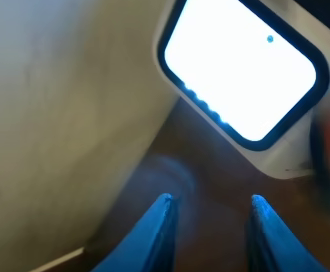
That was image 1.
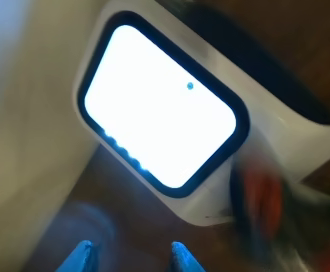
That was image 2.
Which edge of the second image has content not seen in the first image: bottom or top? top
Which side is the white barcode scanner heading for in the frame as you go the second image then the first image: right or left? right
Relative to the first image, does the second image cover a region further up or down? up
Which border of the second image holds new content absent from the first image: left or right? right
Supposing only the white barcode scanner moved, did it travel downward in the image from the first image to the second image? yes
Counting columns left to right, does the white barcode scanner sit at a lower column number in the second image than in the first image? yes
